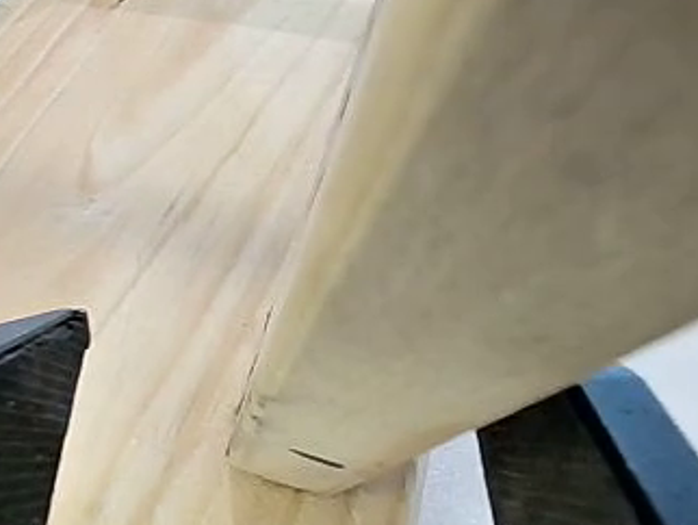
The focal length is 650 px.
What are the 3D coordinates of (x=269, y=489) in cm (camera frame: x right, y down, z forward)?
(-1.5, 4.2, 11.9)

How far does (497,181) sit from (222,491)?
0.331 ft

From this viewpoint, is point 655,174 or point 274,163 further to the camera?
point 274,163

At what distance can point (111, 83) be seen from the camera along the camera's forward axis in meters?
0.192

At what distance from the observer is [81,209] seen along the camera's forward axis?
0.509ft

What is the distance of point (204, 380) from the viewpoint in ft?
0.458

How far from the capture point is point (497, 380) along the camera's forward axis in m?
0.063

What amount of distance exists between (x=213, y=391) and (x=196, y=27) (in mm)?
132

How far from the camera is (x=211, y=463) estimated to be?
122 millimetres

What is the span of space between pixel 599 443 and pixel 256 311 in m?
0.107

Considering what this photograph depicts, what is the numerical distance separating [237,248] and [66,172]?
0.049m

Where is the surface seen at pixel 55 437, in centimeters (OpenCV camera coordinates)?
(-3.9, 2.3, 8.4)

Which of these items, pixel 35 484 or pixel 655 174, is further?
pixel 35 484

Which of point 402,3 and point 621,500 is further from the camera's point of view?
point 621,500

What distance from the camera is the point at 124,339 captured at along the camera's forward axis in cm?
13.6

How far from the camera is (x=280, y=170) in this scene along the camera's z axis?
17.8 cm

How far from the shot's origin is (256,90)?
0.642 ft

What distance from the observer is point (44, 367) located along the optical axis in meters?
0.079

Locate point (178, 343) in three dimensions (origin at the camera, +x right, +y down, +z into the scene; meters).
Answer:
(-0.038, 0.018, 0.142)

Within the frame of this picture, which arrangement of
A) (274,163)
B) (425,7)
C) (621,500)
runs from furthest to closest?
(274,163) > (621,500) > (425,7)

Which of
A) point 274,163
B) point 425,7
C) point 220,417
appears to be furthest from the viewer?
point 274,163

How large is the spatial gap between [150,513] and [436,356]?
2.94 inches

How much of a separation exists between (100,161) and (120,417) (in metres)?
0.073
